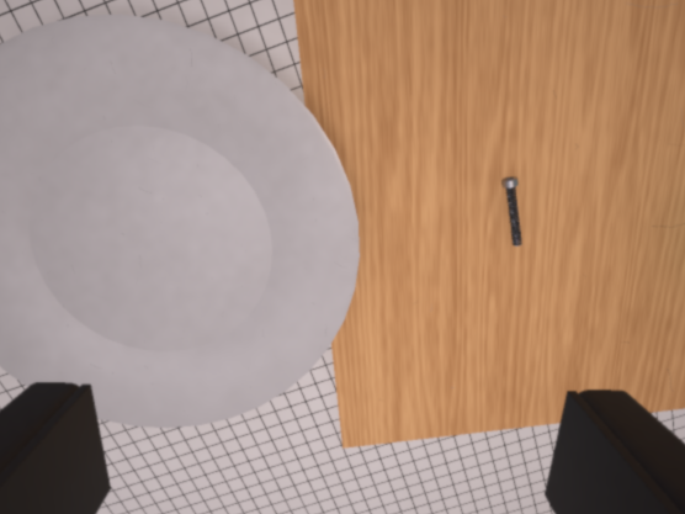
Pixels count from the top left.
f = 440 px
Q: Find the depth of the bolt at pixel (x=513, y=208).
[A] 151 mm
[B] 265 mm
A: [B] 265 mm
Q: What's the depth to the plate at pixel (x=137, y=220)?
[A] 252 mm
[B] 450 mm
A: [A] 252 mm
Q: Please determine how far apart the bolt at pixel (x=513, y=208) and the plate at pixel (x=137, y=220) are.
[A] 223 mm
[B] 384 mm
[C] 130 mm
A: [A] 223 mm
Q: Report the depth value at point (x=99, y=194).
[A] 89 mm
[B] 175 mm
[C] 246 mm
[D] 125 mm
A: [C] 246 mm
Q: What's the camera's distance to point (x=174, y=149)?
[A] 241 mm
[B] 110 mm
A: [A] 241 mm
